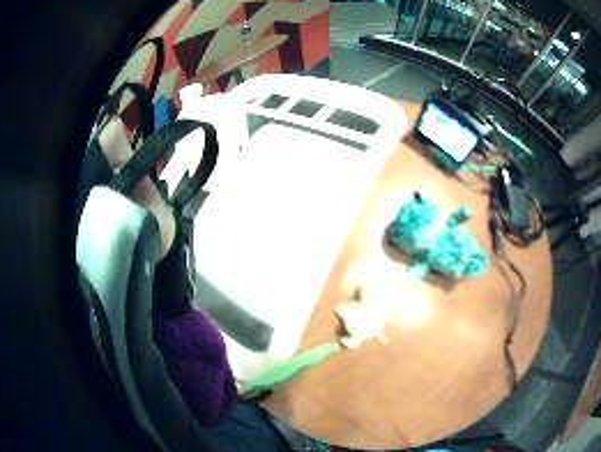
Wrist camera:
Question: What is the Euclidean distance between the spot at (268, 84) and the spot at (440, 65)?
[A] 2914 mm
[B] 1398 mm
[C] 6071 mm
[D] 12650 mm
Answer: B

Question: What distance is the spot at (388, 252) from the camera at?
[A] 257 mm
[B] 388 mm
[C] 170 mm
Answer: A

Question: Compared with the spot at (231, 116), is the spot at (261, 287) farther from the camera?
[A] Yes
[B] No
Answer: B

